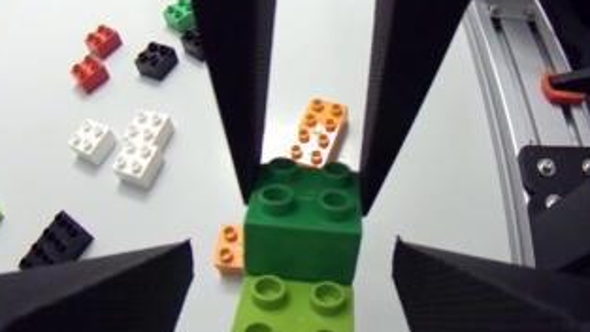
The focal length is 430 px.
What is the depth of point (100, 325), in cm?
5.9
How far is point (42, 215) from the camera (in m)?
0.333
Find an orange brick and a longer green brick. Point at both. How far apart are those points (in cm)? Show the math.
Orange brick: pixel (227, 255), depth ≈ 27.9 cm
Longer green brick: pixel (302, 231), depth ≈ 10.7 cm
Difference in the image plane ≈ 7.1 cm
Depth difference = 27.9 - 10.7 = 17.2 cm
Straight-line distance = √(difference in the image plane² + depth difference²) = √(7.1² + 17.2²) = 18.6 cm
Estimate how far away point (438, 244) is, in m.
0.287
